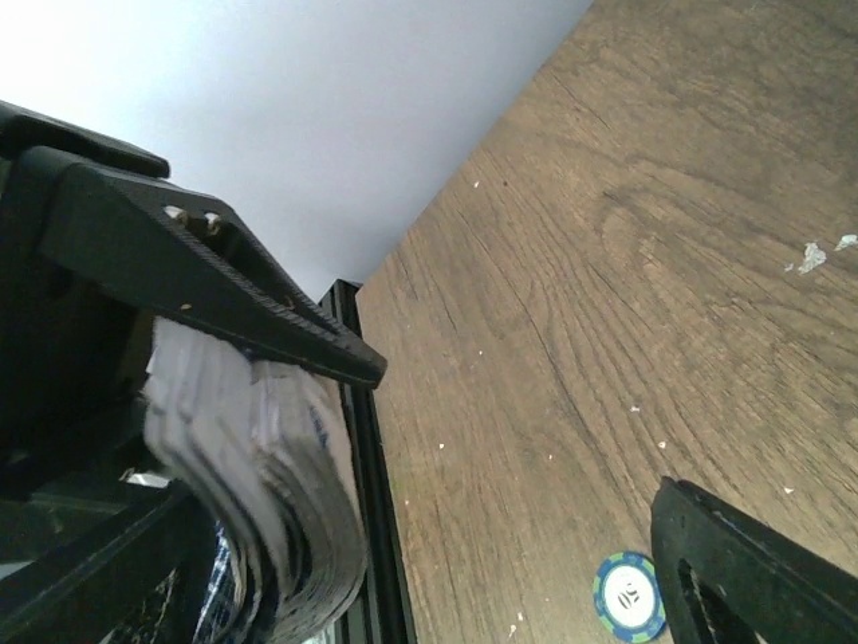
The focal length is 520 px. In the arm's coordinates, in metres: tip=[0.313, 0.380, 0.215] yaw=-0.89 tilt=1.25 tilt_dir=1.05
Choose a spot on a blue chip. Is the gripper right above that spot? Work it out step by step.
Blue chip: at (630, 609)
Where the gripper would land: (435, 510)
Gap right in the image ≈ -0.075 m (measured in the arm's xy plane; from this camera angle, the point appears right of the landing spot)
Gap up in the image ≈ 0.013 m (measured in the arm's xy plane; from this camera angle, the point appears below the landing spot)
Image right, in the arm's axes = (cos(yaw), sin(yaw)) = (cos(-0.89), sin(-0.89)) = (0.629, -0.777)
Image up, in the arm's axes = (-sin(yaw), cos(yaw)) = (0.777, 0.629)
Move = gap right * image right + gap up * image up = -0.075 * (0.629, -0.777) + 0.013 * (0.777, 0.629) = (-0.037, 0.066) m
Target = tip + move = (0.313, 0.380) + (-0.037, 0.066) = (0.276, 0.446) m
Length of the move = sqrt((-0.037)^2 + 0.066^2) = 0.076 m
Lined up (within 0.02 m)? 0.076 >= 0.02, so no
